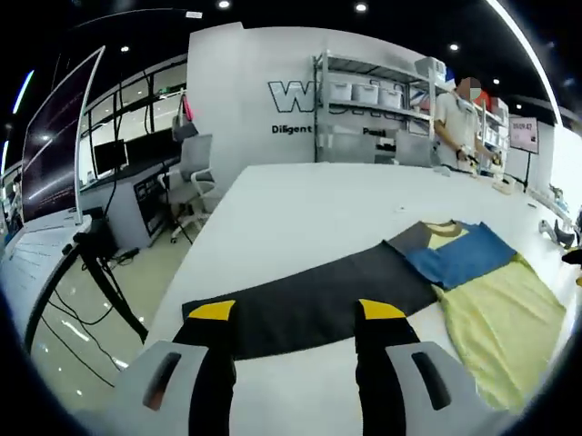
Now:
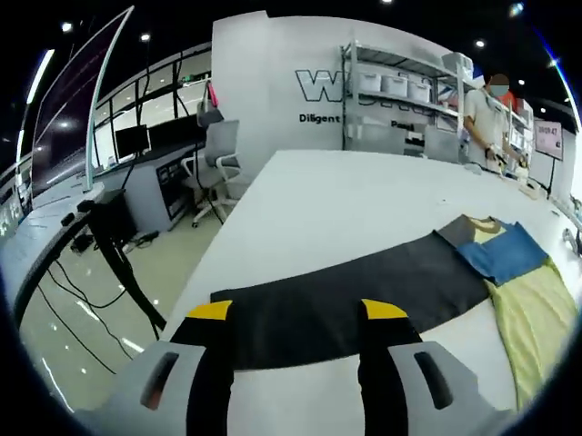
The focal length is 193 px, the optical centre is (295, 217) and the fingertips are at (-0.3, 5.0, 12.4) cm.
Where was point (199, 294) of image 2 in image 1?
[175, 304]
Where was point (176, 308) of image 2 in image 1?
[157, 318]
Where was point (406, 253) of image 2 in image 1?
[352, 265]
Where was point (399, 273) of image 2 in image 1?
[344, 283]
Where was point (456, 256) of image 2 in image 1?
[405, 264]
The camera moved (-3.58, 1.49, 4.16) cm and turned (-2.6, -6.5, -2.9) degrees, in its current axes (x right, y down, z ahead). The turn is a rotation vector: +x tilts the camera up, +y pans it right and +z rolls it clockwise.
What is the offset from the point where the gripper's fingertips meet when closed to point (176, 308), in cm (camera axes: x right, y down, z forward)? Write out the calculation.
Same point in image 1: (157, 318)
Lens distortion: too large to triangulate
Estimated depth: about 15.6 cm
Right of the camera: about -12.3 cm
Down from the camera: about 9.5 cm
From the fingertips = (right, down, depth) - fingertips = (-12.3, 9.5, 15.6) - (-0.3, 5.0, 12.4) = (-12.0, 4.5, 3.2) cm
Would closing now pinch that exact spot? no
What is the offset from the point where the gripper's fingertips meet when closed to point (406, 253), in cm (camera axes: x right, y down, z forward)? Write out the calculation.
Same point in image 1: (352, 265)
Lens distortion: too large to triangulate
Estimated depth: about 22.0 cm
Right of the camera: about 14.6 cm
Down from the camera: about 4.8 cm
From the fingertips = (right, down, depth) - fingertips = (14.6, 4.8, 22.0) - (-0.3, 5.0, 12.4) = (14.9, -0.2, 9.6) cm
Would closing now pinch that exact spot? no
